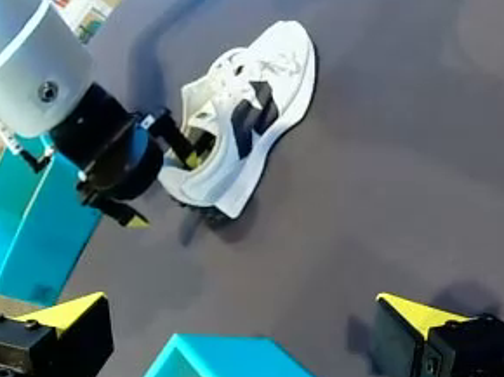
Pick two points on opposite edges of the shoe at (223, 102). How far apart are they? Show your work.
Physical size ~ 13.3 cm
Edges: (191, 81), (278, 138)
Size in the image = sqrt((278 - 191)**2 + (138 - 81)**2) = 104 px
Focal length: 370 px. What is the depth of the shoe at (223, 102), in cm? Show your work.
Distance from the camera = focal length * physical size / size in the image = 370 * 13.3 / 104 = 47.3 cm
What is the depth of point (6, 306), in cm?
245.3
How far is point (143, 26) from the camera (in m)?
0.902
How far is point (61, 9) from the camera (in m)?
1.824
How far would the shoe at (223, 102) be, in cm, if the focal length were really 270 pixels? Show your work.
Distance from the camera = focal length * physical size / size in the image = 270 * 13.3 / 104 = 34.5 cm
